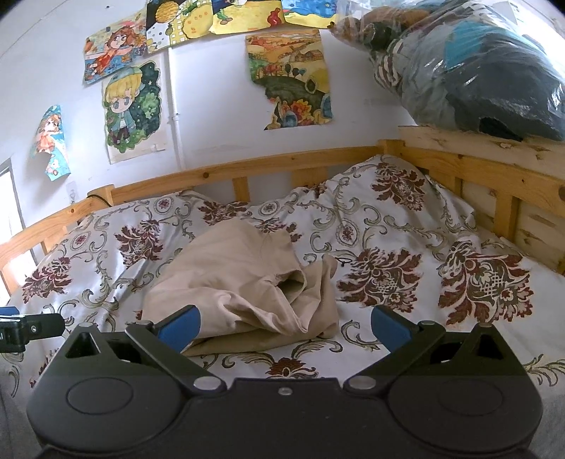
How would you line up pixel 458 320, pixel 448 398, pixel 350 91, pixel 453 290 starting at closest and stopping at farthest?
pixel 448 398 < pixel 458 320 < pixel 453 290 < pixel 350 91

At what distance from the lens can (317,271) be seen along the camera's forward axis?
37.4 centimetres

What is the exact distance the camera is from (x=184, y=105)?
753mm

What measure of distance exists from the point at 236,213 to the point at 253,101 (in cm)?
37.6

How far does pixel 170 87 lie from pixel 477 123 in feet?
2.900

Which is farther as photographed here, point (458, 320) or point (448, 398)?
point (458, 320)

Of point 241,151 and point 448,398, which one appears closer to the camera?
point 448,398

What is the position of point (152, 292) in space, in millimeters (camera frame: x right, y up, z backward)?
(-195, -70, -350)

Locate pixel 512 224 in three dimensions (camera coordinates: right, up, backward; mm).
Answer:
(427, 37, -363)

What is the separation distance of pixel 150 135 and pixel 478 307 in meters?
0.988

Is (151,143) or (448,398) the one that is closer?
(448,398)

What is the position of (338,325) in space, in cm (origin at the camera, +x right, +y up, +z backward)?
(7.3, -11.1, -34.8)

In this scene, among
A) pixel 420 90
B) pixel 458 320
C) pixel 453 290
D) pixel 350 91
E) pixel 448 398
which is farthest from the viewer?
pixel 350 91

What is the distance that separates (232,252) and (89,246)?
1.368 ft

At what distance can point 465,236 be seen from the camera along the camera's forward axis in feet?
1.229

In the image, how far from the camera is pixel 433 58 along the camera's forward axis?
0.387m

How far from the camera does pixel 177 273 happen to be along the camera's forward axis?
15.48 inches

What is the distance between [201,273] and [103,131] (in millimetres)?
796

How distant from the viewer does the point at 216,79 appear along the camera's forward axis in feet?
2.396

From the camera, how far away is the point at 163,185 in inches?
31.09

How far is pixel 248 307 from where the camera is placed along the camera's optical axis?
0.299 meters

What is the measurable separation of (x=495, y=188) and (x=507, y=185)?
0.035 m

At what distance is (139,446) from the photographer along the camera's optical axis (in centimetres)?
3.3
